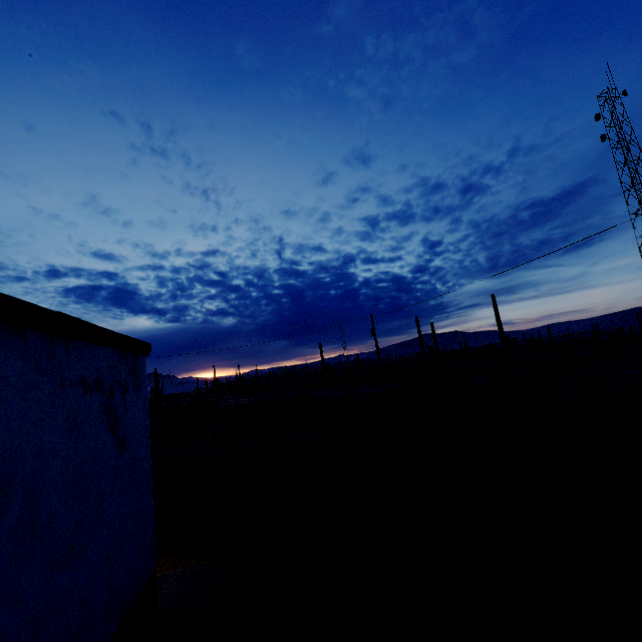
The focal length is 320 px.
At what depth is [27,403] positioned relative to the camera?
3.32 meters

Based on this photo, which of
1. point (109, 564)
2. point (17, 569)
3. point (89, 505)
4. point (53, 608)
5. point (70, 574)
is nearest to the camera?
point (17, 569)

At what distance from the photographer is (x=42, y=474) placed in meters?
3.42

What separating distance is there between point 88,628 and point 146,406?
3378mm

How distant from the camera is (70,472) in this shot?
12.8ft

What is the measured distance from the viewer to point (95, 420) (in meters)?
4.57

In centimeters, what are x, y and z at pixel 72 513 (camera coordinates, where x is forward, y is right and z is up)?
(384, -297, -230)

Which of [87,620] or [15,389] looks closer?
[15,389]

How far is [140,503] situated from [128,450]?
1.07 metres

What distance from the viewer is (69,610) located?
142 inches

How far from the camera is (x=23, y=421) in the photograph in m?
3.24

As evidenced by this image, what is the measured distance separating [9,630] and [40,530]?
2.50 feet

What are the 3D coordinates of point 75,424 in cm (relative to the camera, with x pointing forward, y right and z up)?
(409, -313, -132)

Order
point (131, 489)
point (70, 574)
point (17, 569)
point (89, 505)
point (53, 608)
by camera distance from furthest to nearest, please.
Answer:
point (131, 489)
point (89, 505)
point (70, 574)
point (53, 608)
point (17, 569)

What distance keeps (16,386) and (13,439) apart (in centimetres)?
51

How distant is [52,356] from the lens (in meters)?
3.80

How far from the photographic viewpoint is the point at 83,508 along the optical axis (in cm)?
407

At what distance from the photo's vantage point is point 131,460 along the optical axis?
5578 mm

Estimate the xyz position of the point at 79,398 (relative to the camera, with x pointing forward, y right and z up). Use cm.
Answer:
(425, -319, -103)

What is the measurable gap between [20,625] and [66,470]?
1364mm

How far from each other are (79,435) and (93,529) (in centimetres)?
127

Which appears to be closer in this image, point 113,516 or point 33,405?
point 33,405

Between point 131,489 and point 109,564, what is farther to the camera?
point 131,489
